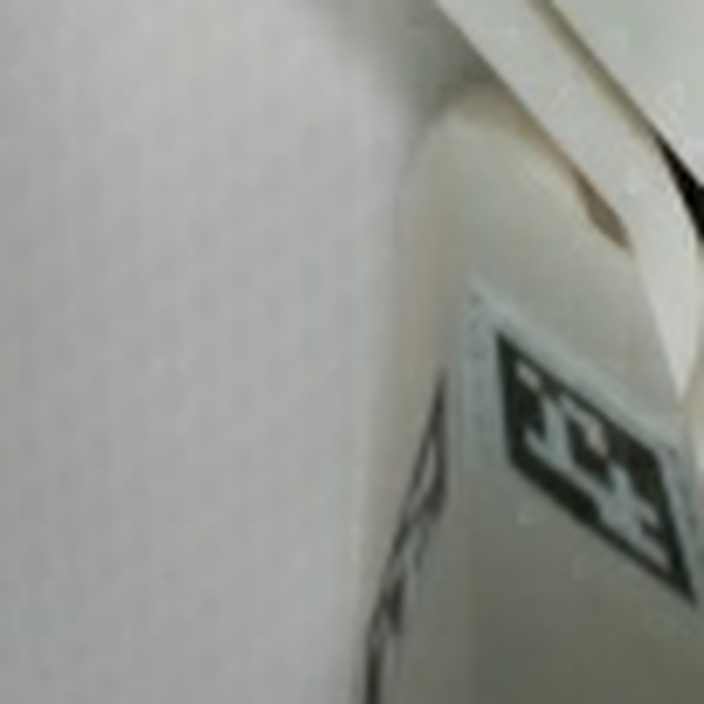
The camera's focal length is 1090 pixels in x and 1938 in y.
the leg near (610, 624) or pixel (417, 3) farther away: pixel (417, 3)
pixel (576, 217) or pixel (700, 693) in front: pixel (700, 693)
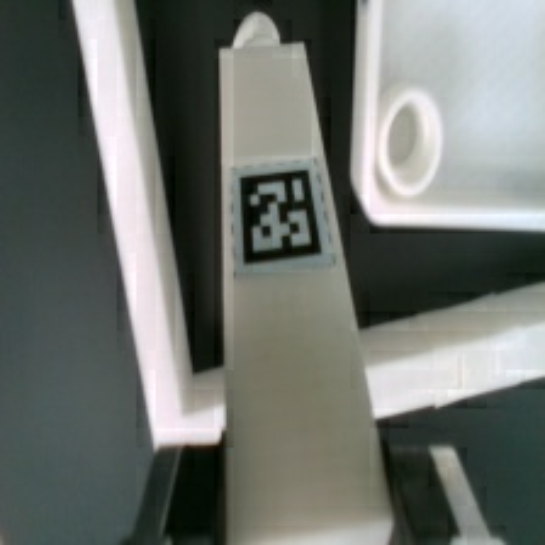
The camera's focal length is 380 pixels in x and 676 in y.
pixel (507, 439) or the empty corner socket near (409, 142) farther away: pixel (507, 439)
pixel (380, 239) or pixel (434, 127) in front: pixel (434, 127)
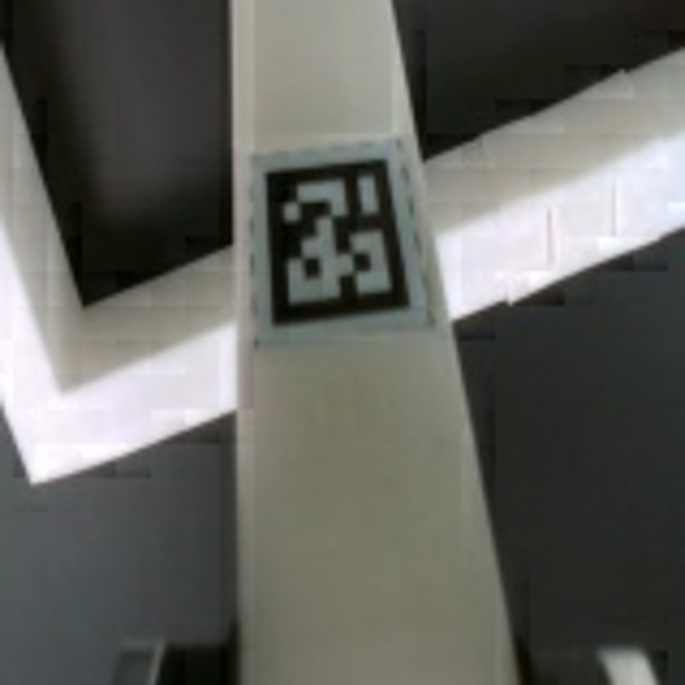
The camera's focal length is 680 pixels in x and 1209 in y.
the held leg near (351, 420) or pixel (476, 191) farther away: pixel (476, 191)
pixel (674, 600) or pixel (579, 45) in front: pixel (579, 45)
